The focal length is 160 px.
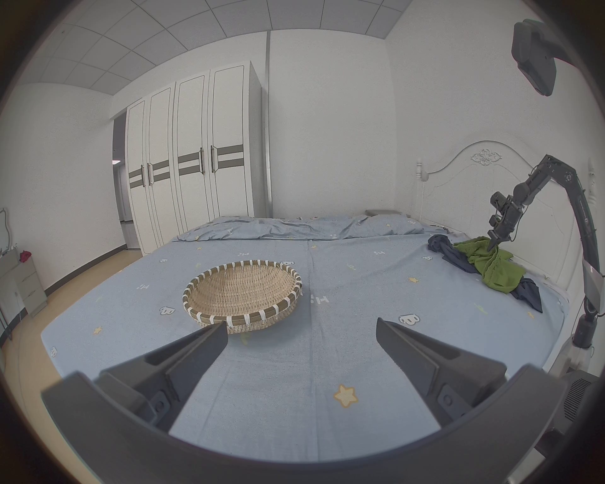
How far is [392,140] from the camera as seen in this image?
1.65m

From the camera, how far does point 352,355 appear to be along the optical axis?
10.03 inches

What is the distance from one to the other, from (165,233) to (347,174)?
2.17 m

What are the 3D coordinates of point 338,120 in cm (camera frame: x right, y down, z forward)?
(41.5, -139.5, 159.1)

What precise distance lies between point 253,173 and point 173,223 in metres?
0.99

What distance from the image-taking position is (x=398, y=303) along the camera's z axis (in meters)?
0.38

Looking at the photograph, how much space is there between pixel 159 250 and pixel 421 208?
204.6 cm

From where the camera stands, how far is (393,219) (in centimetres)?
102.1

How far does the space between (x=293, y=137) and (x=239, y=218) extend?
117.0 centimetres

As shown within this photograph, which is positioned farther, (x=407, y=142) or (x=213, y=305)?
(x=407, y=142)

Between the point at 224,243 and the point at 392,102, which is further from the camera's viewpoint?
the point at 392,102

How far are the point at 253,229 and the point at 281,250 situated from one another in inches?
11.37

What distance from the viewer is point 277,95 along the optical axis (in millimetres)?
1473

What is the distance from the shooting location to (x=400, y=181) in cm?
170.6

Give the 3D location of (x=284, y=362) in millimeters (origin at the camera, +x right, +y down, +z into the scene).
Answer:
(-31, 212, 245)

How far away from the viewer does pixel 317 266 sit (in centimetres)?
59.8

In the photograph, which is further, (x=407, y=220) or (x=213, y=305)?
(x=407, y=220)

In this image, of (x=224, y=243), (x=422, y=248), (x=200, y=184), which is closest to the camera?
(x=422, y=248)

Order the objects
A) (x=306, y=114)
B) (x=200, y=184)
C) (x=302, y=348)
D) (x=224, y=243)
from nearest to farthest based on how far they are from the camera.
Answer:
(x=302, y=348) < (x=224, y=243) < (x=200, y=184) < (x=306, y=114)

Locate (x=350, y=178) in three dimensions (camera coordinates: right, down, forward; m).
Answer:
(0.566, -0.753, 1.806)

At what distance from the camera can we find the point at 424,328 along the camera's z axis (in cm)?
28.4

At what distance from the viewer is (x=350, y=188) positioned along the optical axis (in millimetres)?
1844

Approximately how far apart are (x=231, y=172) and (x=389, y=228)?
4.303ft
